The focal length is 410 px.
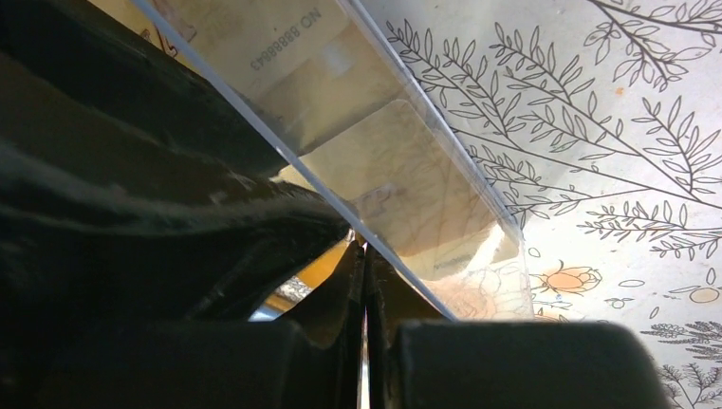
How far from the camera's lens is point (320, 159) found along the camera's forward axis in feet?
0.396

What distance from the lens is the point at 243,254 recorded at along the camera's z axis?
87 mm

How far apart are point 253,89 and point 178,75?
0.093 feet

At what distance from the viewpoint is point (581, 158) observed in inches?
4.80

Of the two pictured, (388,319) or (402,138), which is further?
(402,138)

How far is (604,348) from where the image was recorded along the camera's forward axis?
0.107ft

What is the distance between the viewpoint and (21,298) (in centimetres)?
5.3

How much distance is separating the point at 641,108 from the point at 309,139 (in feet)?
0.299

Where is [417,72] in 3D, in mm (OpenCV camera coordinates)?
(16, -37, 115)

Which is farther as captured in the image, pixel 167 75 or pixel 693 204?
pixel 693 204

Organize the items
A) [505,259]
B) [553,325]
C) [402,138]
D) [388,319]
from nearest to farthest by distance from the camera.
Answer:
1. [553,325]
2. [388,319]
3. [402,138]
4. [505,259]

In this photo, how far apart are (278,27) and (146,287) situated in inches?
2.84

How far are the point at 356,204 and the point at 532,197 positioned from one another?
5.9cm

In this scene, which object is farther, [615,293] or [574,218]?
[615,293]

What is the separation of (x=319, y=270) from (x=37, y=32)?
0.132 m

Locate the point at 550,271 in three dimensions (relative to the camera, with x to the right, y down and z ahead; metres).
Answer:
(0.074, 0.026, 0.158)

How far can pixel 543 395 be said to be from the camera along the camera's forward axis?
3.1cm

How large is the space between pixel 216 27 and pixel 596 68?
98 millimetres

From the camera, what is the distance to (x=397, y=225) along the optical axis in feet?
0.436

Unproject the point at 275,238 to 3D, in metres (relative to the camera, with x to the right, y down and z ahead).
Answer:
(-0.019, 0.008, 0.093)

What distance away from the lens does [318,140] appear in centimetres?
11.9

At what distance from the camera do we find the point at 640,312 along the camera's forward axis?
0.536 ft

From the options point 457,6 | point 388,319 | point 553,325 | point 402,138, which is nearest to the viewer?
point 553,325
